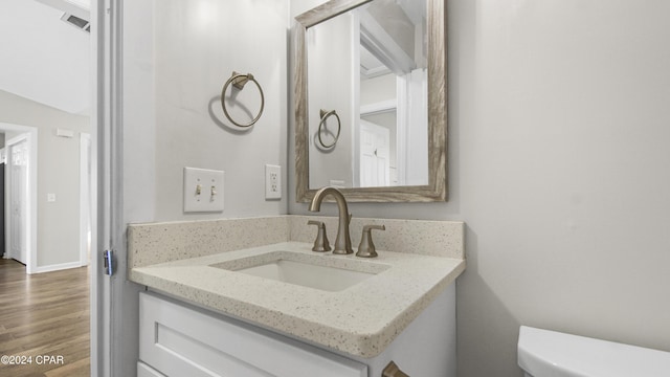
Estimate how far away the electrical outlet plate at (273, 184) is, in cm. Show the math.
Edges: (273, 164), (273, 199)
Physical span ≈ 13.5 cm
Apparent span = 199 - 164 = 35 px
Focal length ≈ 310 px
Depth = focal length * physical span / apparent span = 310 * 13.5 / 35 = 119.6 cm
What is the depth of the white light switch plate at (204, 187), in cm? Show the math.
Edges: (203, 168), (203, 212)
Physical span ≈ 13.4 cm
Apparent span = 212 - 168 = 44 px
Depth = focal length * physical span / apparent span = 310 * 13.4 / 44 = 94.4 cm
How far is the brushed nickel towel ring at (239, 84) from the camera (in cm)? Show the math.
Edges: (242, 73), (242, 128)
Physical span ≈ 18.6 cm
Apparent span = 128 - 73 = 55 px
Depth = focal length * physical span / apparent span = 310 * 18.6 / 55 = 104.8 cm
